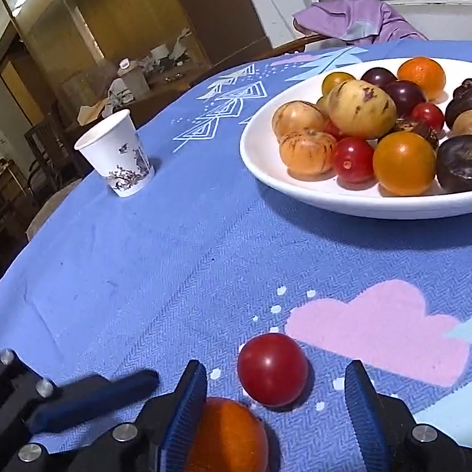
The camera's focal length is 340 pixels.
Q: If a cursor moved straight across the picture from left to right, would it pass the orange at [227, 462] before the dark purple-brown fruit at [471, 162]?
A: yes
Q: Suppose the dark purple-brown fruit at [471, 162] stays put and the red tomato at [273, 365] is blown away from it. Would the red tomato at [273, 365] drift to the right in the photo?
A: no
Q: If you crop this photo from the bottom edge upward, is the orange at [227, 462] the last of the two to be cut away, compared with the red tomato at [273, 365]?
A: no
